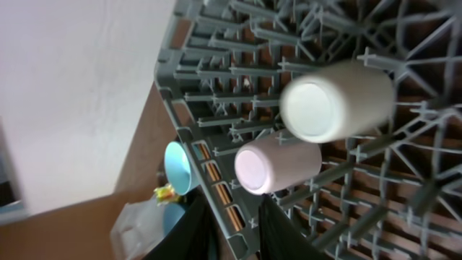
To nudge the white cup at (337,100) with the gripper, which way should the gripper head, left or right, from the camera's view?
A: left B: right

B

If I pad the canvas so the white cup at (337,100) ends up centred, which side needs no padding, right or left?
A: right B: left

B

